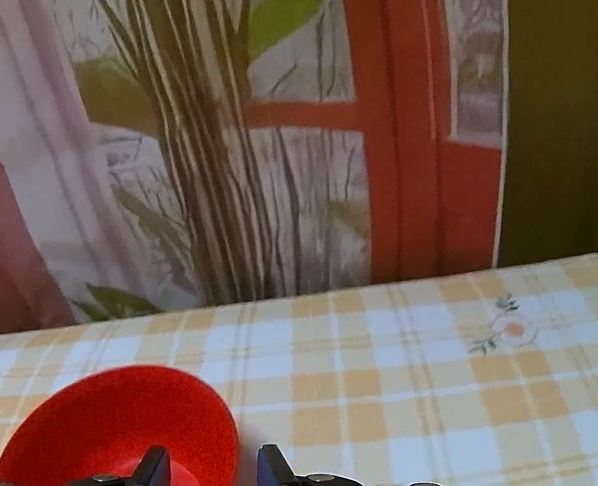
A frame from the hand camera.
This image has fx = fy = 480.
Need depth of the matt checked cloth tablecloth @ [461, 409] from the camera. Measure in centimetres. A rough figure will do. Just the number. 24
Need depth of pixel [6, 134] from the camera. Measure in centimetres. A rough figure will do. Just the number. 32
Need the farther of pixel [433, 108] and pixel [269, 404] from the camera. pixel [433, 108]
Depth to pixel [92, 120], please. Measure in centimetres. A rough figure will do. Just the number. 32
